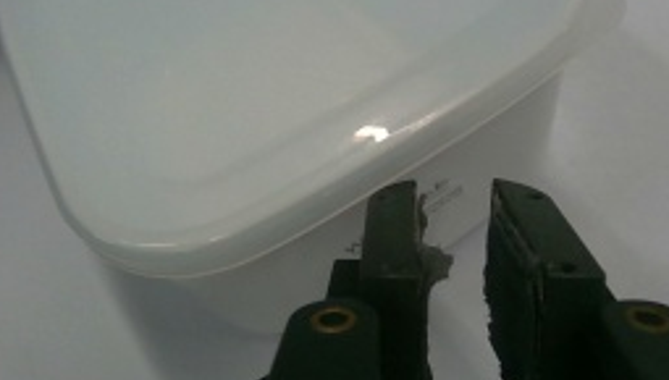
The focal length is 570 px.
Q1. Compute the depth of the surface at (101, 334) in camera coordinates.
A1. ~16.8 cm

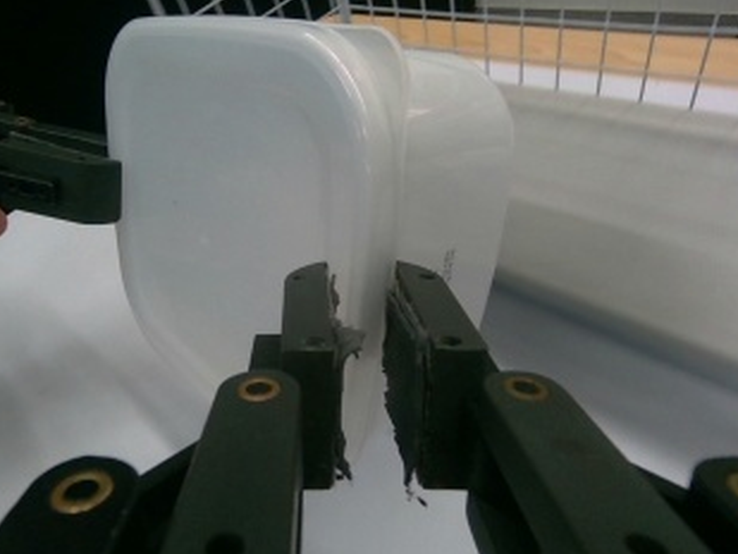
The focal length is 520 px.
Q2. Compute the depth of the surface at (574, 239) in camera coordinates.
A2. ~26.2 cm

